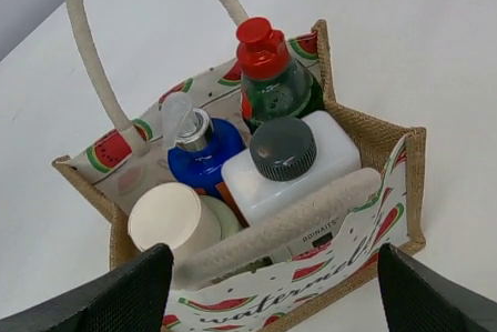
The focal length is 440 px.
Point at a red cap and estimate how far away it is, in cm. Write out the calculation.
Location: (263, 52)
Edge pixels: (251, 18), (270, 78)
Size in the image = √((270 − 251)² + (78 − 18)²) = 63 px
Actual size ≈ 3.5 cm
Depth = focal length × actual size / size in the image = 440 × 3.5 / 63 = 24.4 cm
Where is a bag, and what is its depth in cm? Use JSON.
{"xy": [223, 321], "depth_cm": 29.7}
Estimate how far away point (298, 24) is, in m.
0.532
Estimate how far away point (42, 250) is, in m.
0.456
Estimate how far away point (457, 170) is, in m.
0.386
